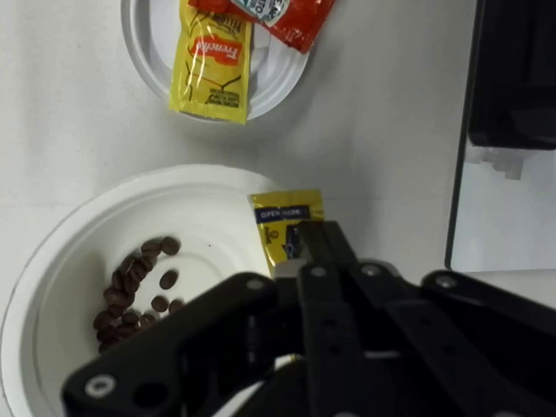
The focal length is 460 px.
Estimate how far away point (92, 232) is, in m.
0.215
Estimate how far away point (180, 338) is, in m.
0.099
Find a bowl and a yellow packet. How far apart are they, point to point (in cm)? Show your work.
Bowl: at (18, 335), depth ~ 18.6 cm
Yellow packet: at (210, 68), depth ~ 20.9 cm
Difference in the image plane ~ 13.8 cm
Depth difference = 20.9 - 18.6 = 2.3 cm
Straight-line distance = sqrt(difference in the image plane**2 + depth difference**2) = sqrt(13.8**2 + 2.3**2) = 14.0 cm
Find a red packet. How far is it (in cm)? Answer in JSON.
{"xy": [266, 1], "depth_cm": 21.1}
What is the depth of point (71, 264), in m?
0.205
